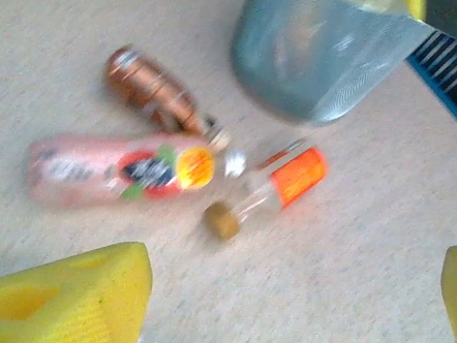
The approach-axis offset between the TCP and the bottle at (274, 185) is 0.292 metres.
